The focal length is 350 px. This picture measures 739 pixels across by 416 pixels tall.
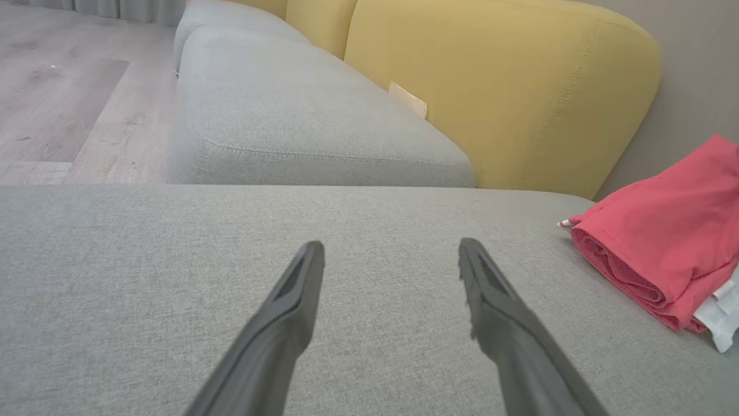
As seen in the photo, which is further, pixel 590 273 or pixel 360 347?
pixel 590 273

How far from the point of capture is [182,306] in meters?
0.197

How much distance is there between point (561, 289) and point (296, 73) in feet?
2.528

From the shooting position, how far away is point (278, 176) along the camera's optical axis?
21.16 inches

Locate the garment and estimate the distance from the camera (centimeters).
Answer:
[666,234], 33.3 centimeters

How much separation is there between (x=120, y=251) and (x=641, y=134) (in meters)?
0.957

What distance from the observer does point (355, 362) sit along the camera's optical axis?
18.9 cm

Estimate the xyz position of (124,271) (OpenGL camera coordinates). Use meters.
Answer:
(-0.147, -0.038, -0.212)

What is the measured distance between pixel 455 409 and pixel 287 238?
0.168 m

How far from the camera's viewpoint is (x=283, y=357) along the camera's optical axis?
75 mm

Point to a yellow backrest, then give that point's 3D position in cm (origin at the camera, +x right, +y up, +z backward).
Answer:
(501, 78), at (28.4, 28.0, -74.0)

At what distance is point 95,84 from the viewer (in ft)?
4.940

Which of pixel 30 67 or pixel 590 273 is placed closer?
pixel 590 273

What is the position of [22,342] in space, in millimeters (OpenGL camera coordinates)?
(-163, -63, -161)

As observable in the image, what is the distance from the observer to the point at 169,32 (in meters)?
2.826

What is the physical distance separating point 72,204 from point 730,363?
558 millimetres

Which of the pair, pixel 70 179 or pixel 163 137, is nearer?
pixel 70 179

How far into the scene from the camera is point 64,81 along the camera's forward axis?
1.455 m

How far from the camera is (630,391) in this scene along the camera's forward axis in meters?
0.214
